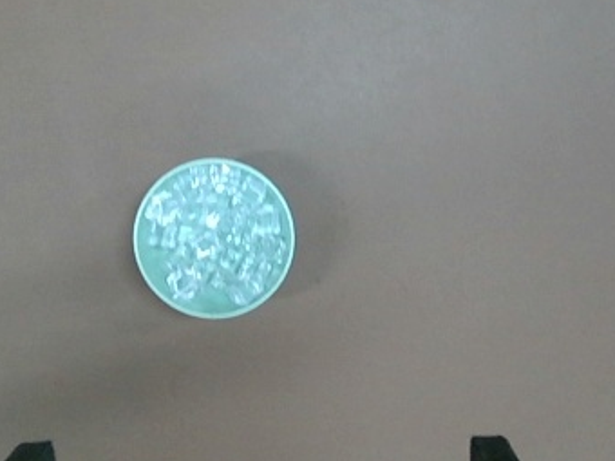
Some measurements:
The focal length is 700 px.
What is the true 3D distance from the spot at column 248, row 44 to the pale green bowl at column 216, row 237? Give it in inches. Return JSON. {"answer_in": 6.9}
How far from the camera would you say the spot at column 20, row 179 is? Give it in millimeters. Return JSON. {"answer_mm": 623}
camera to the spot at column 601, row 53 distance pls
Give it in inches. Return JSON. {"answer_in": 25.0}
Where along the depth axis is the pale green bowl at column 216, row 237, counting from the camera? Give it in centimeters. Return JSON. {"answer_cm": 61.2}
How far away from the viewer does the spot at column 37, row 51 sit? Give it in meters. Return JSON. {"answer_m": 0.610}
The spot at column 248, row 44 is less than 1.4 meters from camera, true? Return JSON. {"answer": true}
